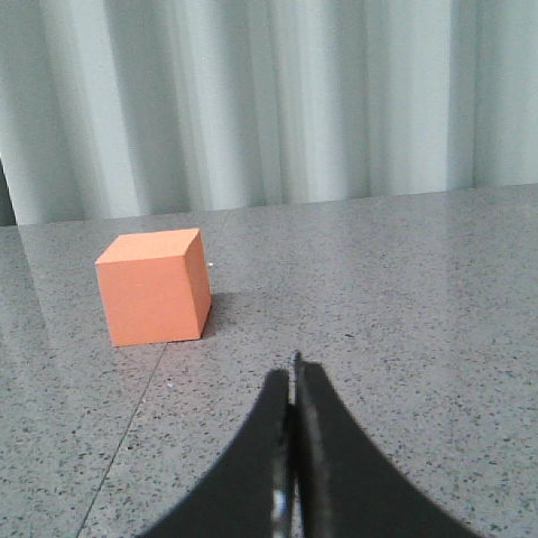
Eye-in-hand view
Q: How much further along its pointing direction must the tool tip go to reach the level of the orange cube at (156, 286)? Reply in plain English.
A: It's 9.4 in.
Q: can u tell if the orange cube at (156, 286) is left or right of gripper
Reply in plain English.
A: For the orange cube at (156, 286), it's left.
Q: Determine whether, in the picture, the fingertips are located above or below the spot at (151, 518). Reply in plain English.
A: In the picture, the fingertips are above the spot at (151, 518).
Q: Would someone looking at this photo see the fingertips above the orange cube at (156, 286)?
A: No.
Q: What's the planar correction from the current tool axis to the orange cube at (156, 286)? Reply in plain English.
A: It's 3.6 in to the left and 3.0 in down in the gripper's frame.
